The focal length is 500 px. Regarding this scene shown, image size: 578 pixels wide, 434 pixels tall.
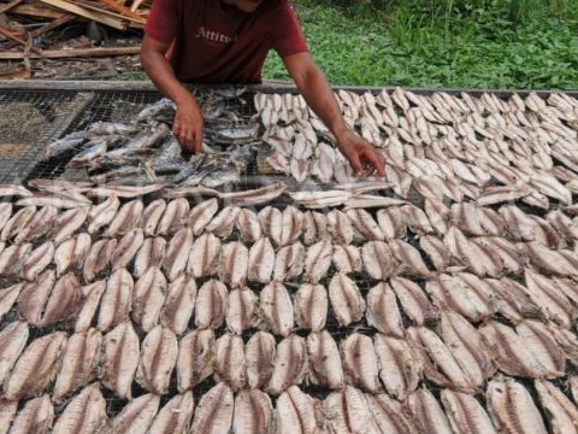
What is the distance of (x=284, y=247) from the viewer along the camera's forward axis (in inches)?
103

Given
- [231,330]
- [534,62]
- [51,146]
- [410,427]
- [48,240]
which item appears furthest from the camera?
[534,62]

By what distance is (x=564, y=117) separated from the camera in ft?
14.3

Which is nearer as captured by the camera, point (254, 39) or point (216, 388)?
point (216, 388)

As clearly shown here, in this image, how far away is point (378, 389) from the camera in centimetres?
191

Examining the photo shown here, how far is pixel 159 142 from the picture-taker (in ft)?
11.2

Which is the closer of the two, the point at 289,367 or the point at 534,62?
the point at 289,367

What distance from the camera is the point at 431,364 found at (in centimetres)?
203

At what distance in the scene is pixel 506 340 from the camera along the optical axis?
2.13 meters

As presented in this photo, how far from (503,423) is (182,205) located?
185cm

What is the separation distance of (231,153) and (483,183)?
1.64m

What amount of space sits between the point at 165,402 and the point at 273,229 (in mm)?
1111

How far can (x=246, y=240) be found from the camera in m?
2.64

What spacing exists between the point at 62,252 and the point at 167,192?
70 cm

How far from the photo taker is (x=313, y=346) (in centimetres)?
206

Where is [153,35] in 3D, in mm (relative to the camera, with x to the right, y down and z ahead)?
(-921, -1232, 3370)

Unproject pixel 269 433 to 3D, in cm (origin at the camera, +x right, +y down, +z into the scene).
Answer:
(-7, 73, 174)

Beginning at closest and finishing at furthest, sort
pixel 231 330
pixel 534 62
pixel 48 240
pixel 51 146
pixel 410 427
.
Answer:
1. pixel 410 427
2. pixel 231 330
3. pixel 48 240
4. pixel 51 146
5. pixel 534 62

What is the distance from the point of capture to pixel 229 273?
2.41 meters

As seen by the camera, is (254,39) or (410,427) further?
(254,39)

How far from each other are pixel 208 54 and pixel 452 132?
2009mm

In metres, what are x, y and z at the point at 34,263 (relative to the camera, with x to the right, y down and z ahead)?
(-1.22, 0.22, 2.39)

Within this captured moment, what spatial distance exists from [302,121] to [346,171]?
0.78 metres
